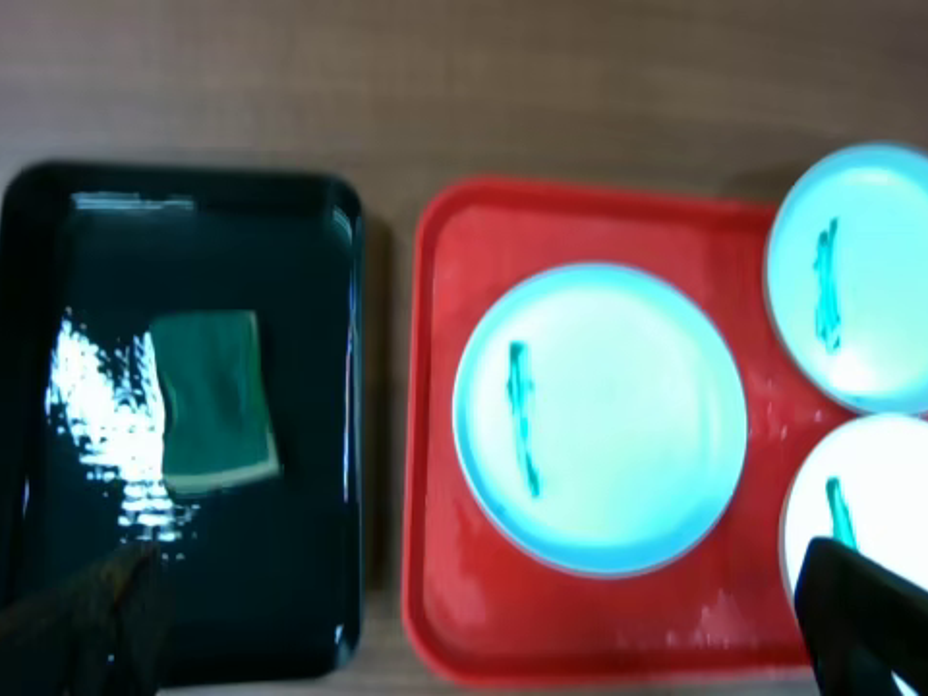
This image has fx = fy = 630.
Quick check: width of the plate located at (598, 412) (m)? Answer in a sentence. The true width of the plate located at (598, 412) is 0.184 m.
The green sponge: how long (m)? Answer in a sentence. The span of the green sponge along its longest direction is 0.093 m.
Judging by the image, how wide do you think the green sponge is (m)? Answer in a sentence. Width-wise, the green sponge comes in at 0.049 m.
